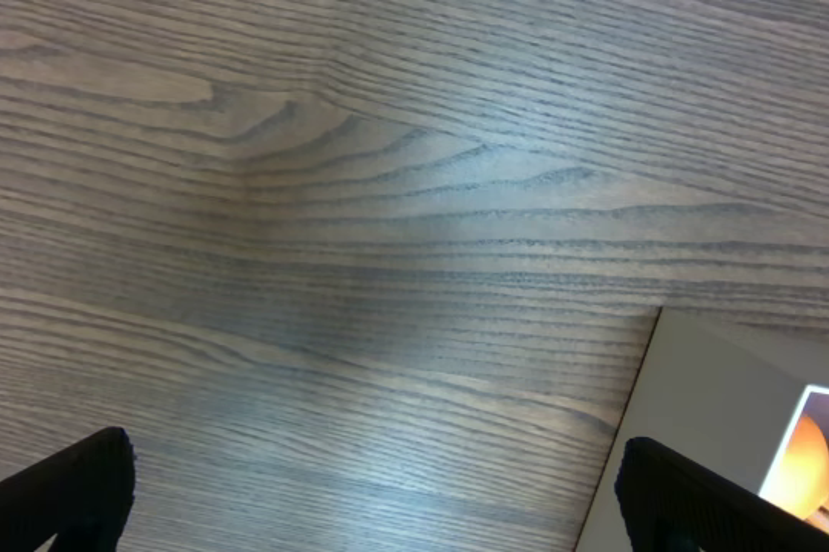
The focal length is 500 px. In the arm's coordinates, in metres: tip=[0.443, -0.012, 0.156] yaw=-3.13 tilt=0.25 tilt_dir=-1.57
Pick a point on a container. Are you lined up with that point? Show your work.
Container: at (699, 414)
Going straight down, the gripper lands at: (377, 279)
Error right in the picture ≈ 0.138 m
Error up in the picture ≈ -0.048 m
Picture right, in the arm's axes = (cos(yaw), sin(yaw)) = (cos(-3.13), sin(-3.13)) = (-1.000, -0.012)
Picture up, in the arm's axes = (-sin(yaw), cos(yaw)) = (0.012, -1.000)
Move = error right × picture right + error up × picture up = 0.138 × (-1.000, -0.012) + (-0.048) × (0.012, -1.000) = (-0.139, 0.046) m
New position = tip + move = (0.443, -0.012) + (-0.139, 0.046) = (0.304, 0.034) m
Length of the move = √((-0.139)² + 0.046²) = 0.146 m
Lined up (within 0.02 m)? 0.146 ≥ 0.02, so no
